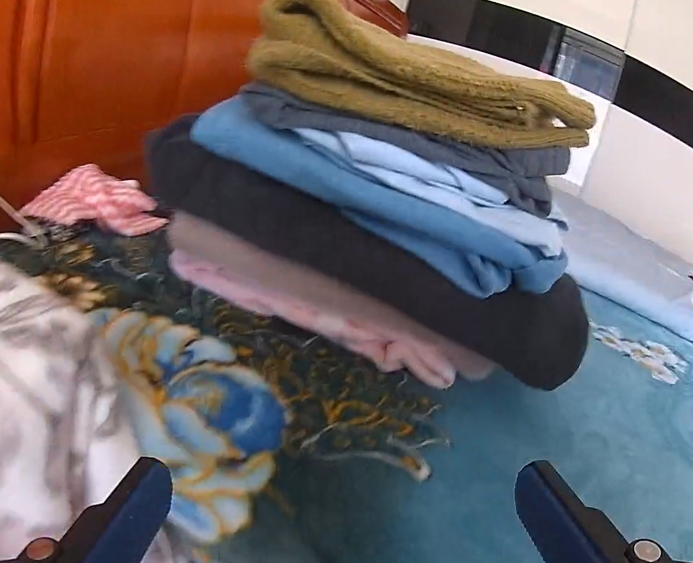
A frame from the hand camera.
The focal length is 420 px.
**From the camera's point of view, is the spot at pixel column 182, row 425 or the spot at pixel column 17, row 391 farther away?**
The spot at pixel column 182, row 425.

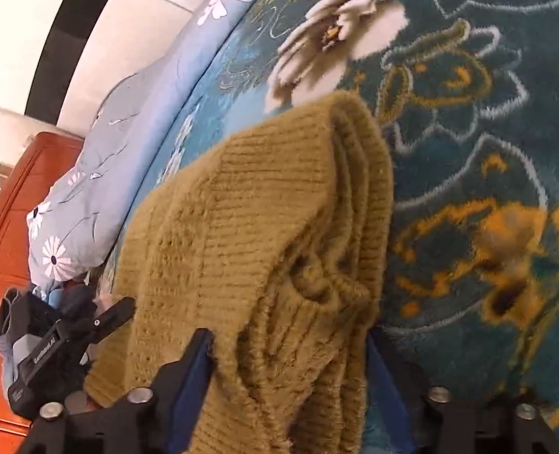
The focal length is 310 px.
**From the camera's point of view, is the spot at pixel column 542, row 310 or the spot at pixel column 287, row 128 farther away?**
The spot at pixel column 287, row 128.

